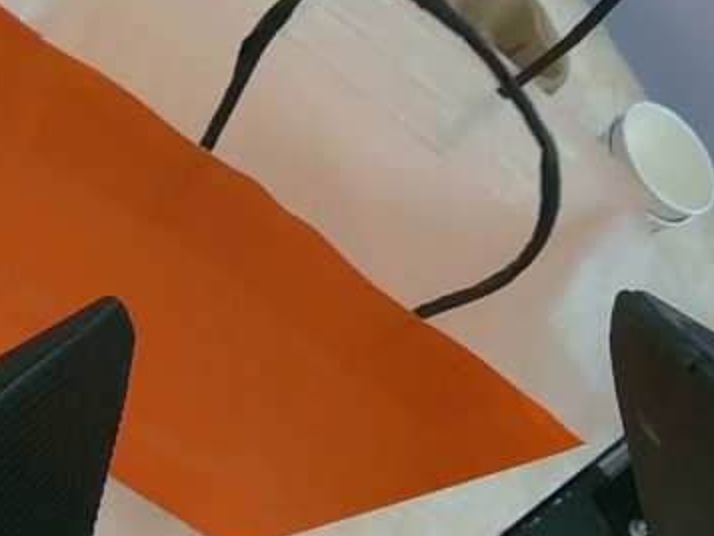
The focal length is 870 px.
more distant: the point at <531, 17> or the point at <87, 487>: the point at <531, 17>
the point at <711, 511> camera depth: 10.7 cm
the point at <577, 91> distance to camera: 79.0 cm
Euclidean the point at <31, 39>–the point at <87, 487>: 13.1 cm
the point at <31, 39> distance from viewpoint: 21.4 cm
